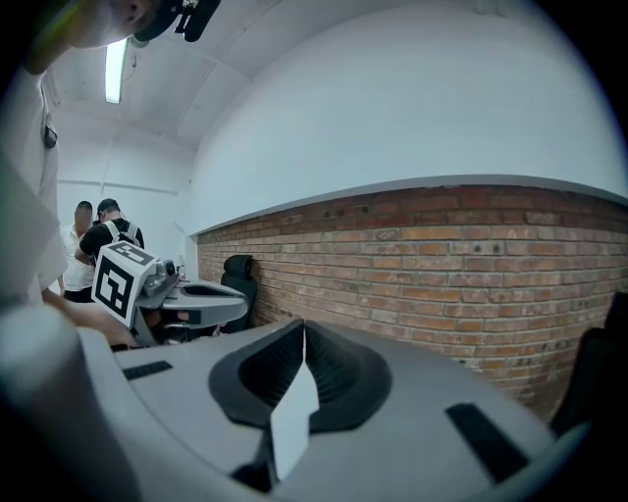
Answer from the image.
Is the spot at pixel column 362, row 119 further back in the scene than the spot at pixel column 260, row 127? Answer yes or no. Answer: no
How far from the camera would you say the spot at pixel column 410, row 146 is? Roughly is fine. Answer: Its depth is about 0.38 metres.
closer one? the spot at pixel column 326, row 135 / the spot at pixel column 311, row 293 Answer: The spot at pixel column 326, row 135 sits closer.
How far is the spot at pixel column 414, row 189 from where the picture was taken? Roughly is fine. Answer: The spot at pixel column 414, row 189 sits about 0.50 metres away.
